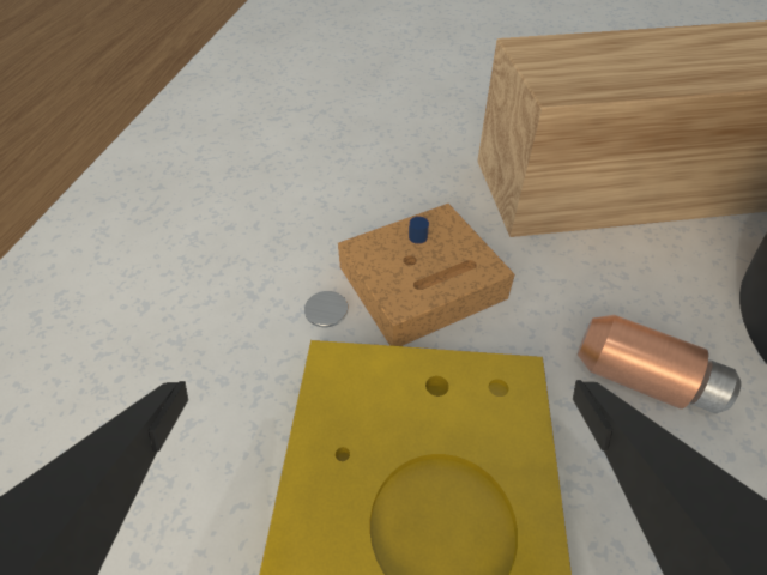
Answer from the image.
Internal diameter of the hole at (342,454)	0.2 inches
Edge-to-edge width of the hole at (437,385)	0.4 inches
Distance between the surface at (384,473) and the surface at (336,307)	3.3 inches
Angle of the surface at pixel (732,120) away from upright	0 deg
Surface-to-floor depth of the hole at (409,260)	0.2 inches
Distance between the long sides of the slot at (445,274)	0.2 inches
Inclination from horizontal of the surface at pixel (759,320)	82 deg
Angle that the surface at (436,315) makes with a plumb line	0 deg
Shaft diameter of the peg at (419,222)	0.4 inches
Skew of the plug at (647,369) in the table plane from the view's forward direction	61 deg
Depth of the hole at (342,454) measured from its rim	0.2 inches
